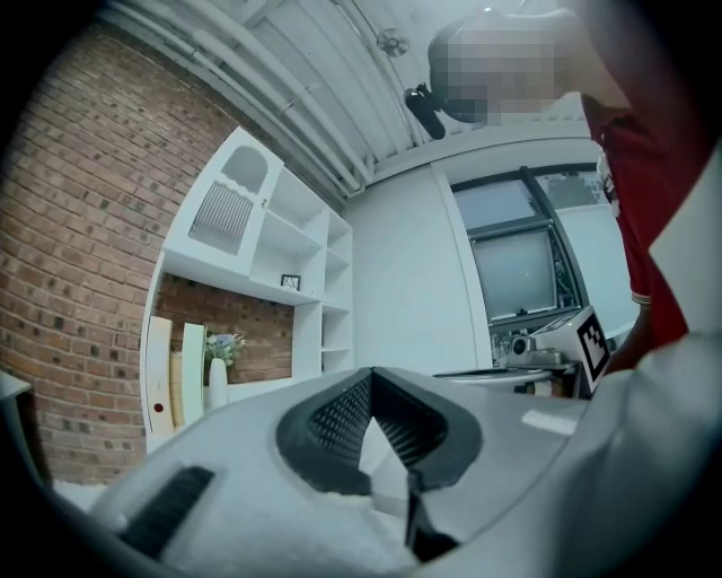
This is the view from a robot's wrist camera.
Q: Compared with the surface at (x=285, y=288), is the surface at (x=465, y=279) farther from the camera?
[A] No
[B] Yes
A: B
Q: Depth-wise, the surface at (x=436, y=171) or the surface at (x=241, y=204): which comes first?
[A] the surface at (x=436, y=171)
[B] the surface at (x=241, y=204)
A: B
Q: Please report the distance between the lens and the surface at (x=426, y=290).
[A] 25.4 inches
[B] 47.4 inches
A: B
Q: Could you tell me how far apart the surface at (x=241, y=204) and the surface at (x=465, y=279) really are?
[A] 22.5 inches
[B] 52.4 inches
[C] 80.0 inches
[D] 34.3 inches
A: B
Q: The surface at (x=278, y=338) — depth?
[A] 36.4 inches
[B] 25.3 inches
A: A
Q: The surface at (x=436, y=333) is less than 70 inches from camera, true?
[A] No
[B] Yes
A: B
Q: Say how far the surface at (x=278, y=338) is from the surface at (x=436, y=171).
[A] 128.3 inches
[B] 77.0 inches
A: B
